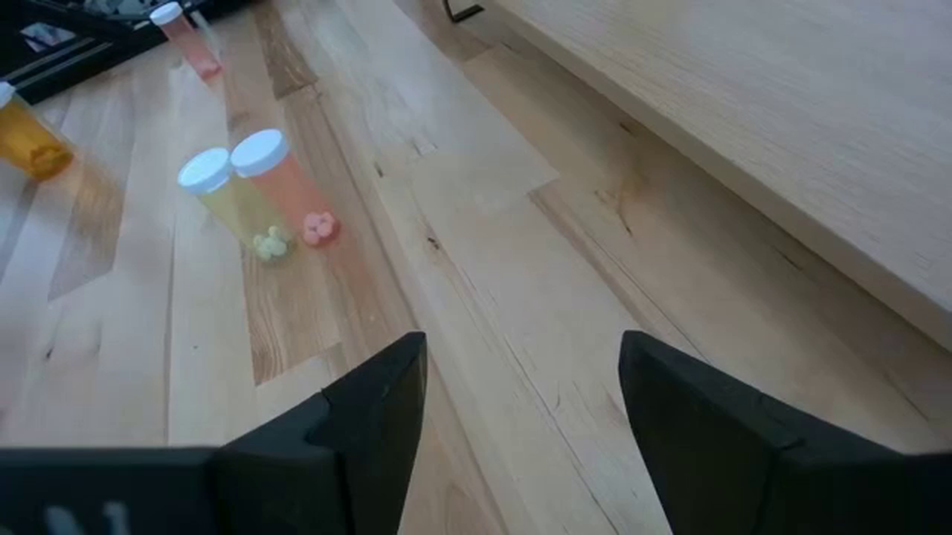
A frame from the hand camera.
In the left-right direction, how far is the yellowish bottle at (x=228, y=201) from the fingers?
Left: 13.7 cm
What's the vertical misalignment between the gripper heading and the yellowish bottle at (x=228, y=201), seen in the wrist cam?
Up: 0.3 cm
how much further forward from the gripper tips to the yellowish bottle at (x=228, y=201)
About 13.8 cm
